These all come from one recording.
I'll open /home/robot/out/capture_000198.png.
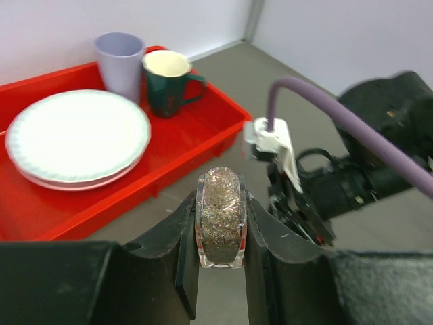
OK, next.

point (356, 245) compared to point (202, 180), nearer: point (202, 180)
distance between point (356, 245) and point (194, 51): 629 millimetres
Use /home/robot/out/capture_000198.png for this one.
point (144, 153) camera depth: 483 millimetres
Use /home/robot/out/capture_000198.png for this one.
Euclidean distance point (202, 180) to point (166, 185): 350 millimetres
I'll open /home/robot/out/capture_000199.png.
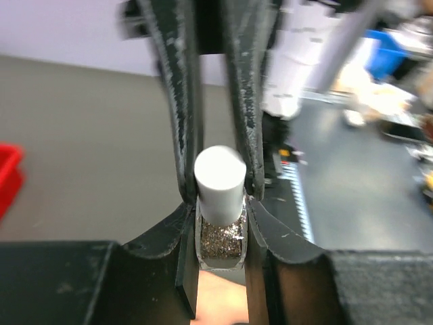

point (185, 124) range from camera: 99 millimetres
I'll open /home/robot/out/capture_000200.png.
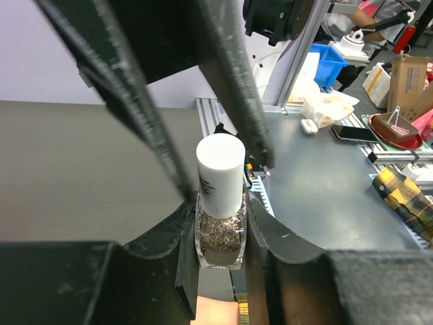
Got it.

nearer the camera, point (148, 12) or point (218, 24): point (218, 24)
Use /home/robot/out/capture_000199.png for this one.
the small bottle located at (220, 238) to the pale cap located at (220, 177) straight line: 36 millimetres
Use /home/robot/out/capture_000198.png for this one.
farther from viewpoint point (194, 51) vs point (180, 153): point (194, 51)
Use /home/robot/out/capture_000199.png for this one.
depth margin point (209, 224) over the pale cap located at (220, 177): 25 millimetres
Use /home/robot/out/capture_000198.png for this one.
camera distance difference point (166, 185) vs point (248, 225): 348 millimetres
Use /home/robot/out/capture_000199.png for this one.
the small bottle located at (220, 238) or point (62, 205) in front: the small bottle located at (220, 238)
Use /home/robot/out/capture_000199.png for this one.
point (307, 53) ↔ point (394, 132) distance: 527 millimetres
